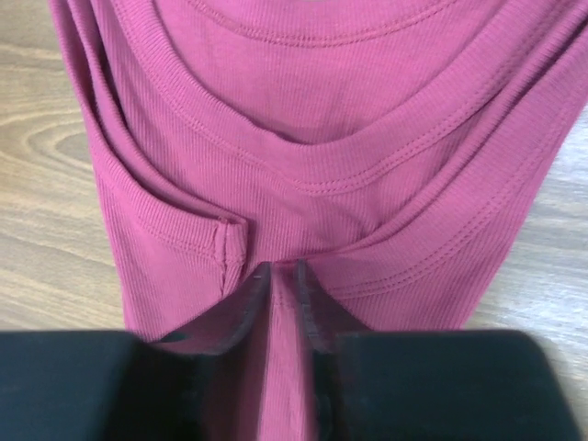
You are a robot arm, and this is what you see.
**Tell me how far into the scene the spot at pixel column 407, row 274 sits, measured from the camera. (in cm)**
15.1 cm

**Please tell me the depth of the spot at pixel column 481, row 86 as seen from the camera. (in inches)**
5.2 in

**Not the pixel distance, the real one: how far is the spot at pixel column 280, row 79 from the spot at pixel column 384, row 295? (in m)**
0.103 m

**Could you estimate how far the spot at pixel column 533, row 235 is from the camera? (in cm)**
13.7 cm

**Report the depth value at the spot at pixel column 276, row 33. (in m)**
0.151 m

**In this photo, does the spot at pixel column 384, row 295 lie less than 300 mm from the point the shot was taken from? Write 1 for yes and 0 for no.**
1

